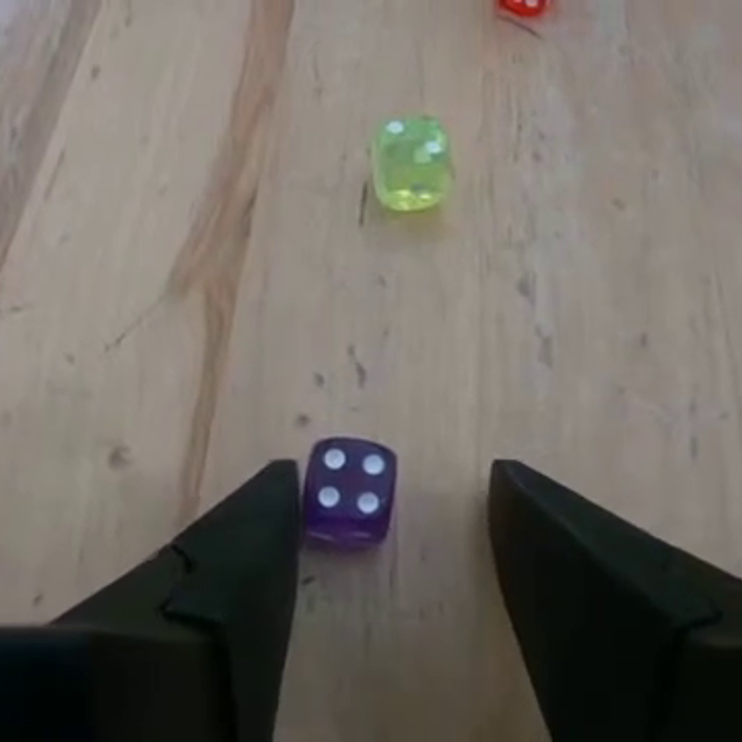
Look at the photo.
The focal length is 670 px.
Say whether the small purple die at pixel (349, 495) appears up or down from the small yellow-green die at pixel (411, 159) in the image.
down
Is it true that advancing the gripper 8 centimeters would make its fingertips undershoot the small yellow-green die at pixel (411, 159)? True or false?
false
